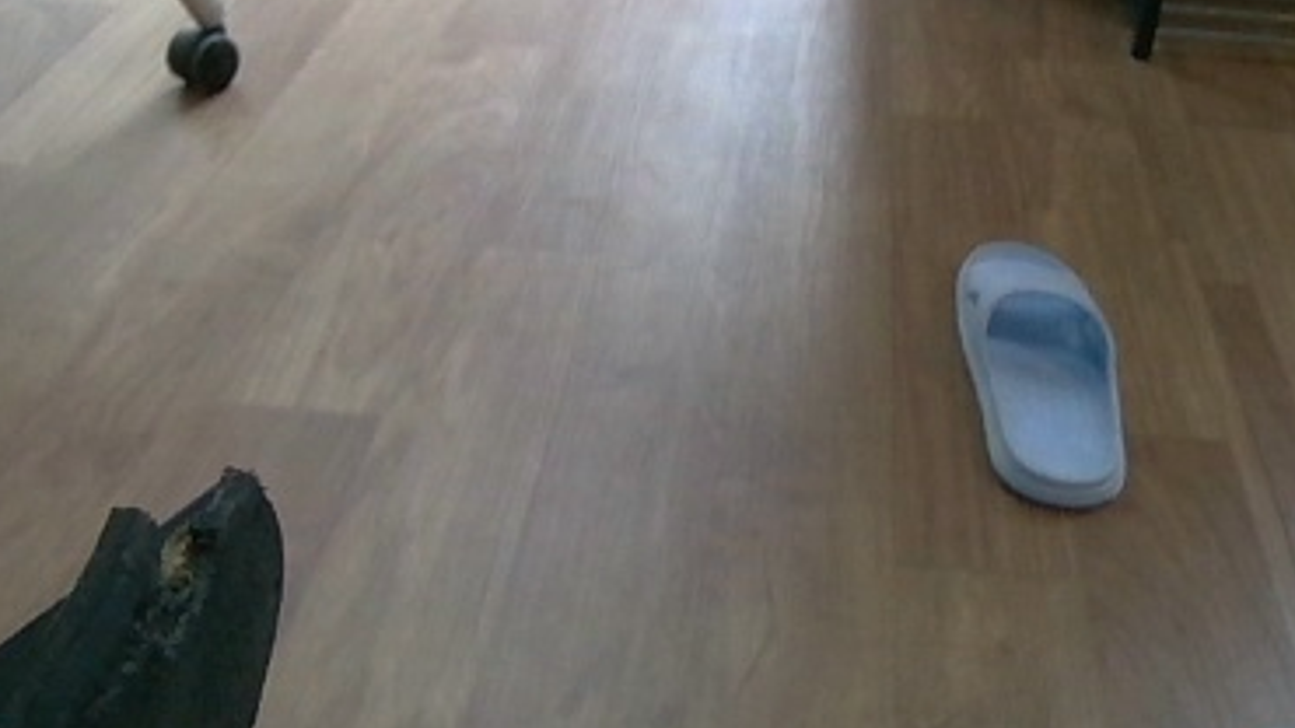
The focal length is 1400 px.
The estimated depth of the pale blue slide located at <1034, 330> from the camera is 0.931 meters.
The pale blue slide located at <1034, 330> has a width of 0.095 meters.
